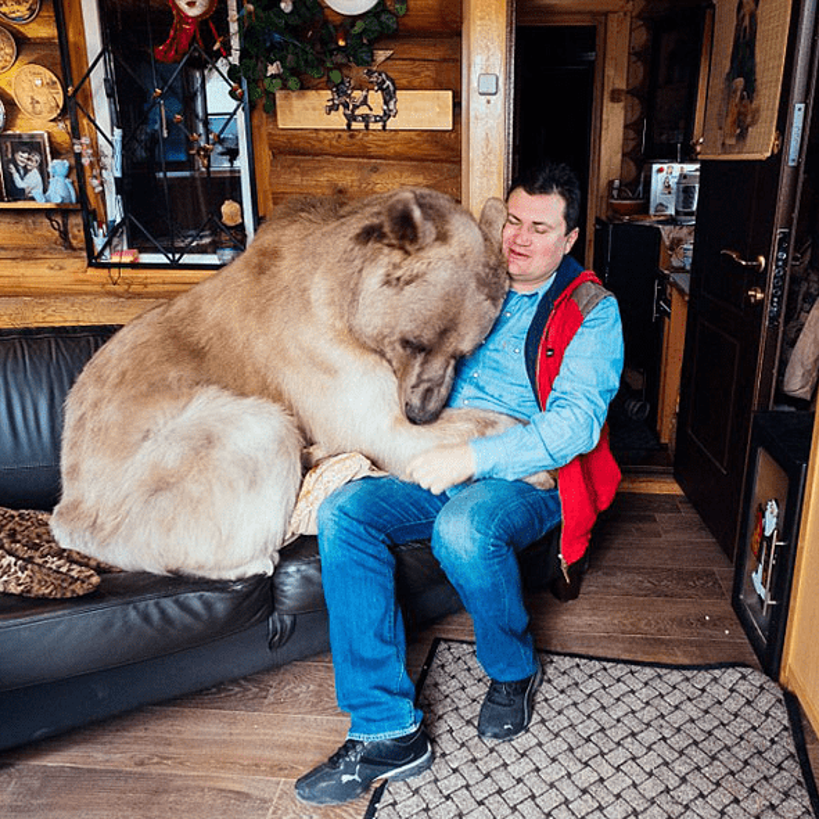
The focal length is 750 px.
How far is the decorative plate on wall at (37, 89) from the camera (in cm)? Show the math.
Edge pixels: (37, 64), (38, 119)
Physical size ≈ 30.1 cm
Size in the image = sqrt((38 - 37)^2 + (119 - 64)^2) = 55 px
Depth = focal length * physical size / size in the image = 750 * 30.1 / 55 = 410.5 cm
